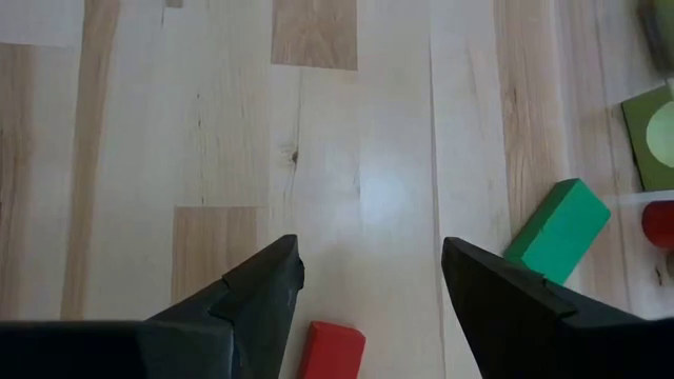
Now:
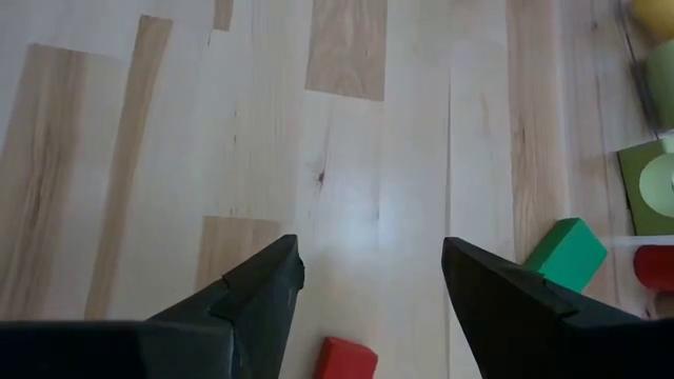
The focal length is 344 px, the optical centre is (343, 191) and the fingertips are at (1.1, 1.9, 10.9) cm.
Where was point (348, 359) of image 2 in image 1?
[335, 344]
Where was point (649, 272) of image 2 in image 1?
[659, 230]
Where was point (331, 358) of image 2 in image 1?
[316, 344]
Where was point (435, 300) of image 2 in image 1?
[426, 279]
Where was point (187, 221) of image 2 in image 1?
[159, 214]
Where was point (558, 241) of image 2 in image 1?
[556, 205]
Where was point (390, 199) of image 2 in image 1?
[371, 174]
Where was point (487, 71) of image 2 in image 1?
[471, 25]
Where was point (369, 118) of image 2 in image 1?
[343, 89]
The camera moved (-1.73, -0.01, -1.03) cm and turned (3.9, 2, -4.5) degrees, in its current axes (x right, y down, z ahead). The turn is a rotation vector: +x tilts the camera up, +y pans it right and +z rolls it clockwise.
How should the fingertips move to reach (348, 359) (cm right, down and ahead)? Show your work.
Same point in image 1: (335, 344)
Lens distortion: small
Corrected for the turn = (335, 344) rotated by (-3.9, -2, 4.5) degrees = (309, 372)
Parallax in x = 309 − 348 = -39 px
Pixels from centre = 309 − 343 = -34 px
Depth = (focal length × move right − pixels from centre × move ahead) / parallax = (344 × (-1.73) − (-34) × (-1.03)) / (-39) = (-595.12 − 35.02) / (-39) = -630.14 / (-39) = 16.2 cm
Right of the camera = (x − centre x) × depth / focal length = (348 − 343) × 16.2 / 344 = 0.2 cm
Down from the camera = (y − centre y) × depth / focal length = (359 − 191) × 16.2 / 344 = 7.9 cm
Offset = (right, down, depth) − fingertips = (0.2, 7.9, 16.2) − (1.1, 1.9, 10.9) = (-0.9, 6.0, 5.3) cm
If I closed now, would that point be between the fingertips? no
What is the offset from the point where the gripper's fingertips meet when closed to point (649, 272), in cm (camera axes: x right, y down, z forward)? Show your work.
Same point in image 1: (659, 230)
Lens distortion: small
Corrected for the turn = (659, 230) rotated by (-3.9, -2, 4.5) degrees = (636, 276)
Parallax in x = 636 − 649 = -13 px
Pixels from centre = 636 − 343 = 293 px
Depth = (focal length × move right − pixels from centre × move ahead) / parallax = (344 × (-1.73) − 293 × (-1.03)) / (-13) = (-595.12 − (-301.79)) / (-13) = -293.33 / (-13) = 22.6 cm
Right of the camera ≈ 20.4 cm
Down from the camera ≈ 5.4 cm
Offset = (right, down, depth) − fingertips = (20.4, 5.4, 22.6) − (1.1, 1.9, 10.9) = (19.3, 3.5, 11.7) cm
If I closed now, would that point be between the fingertips? no
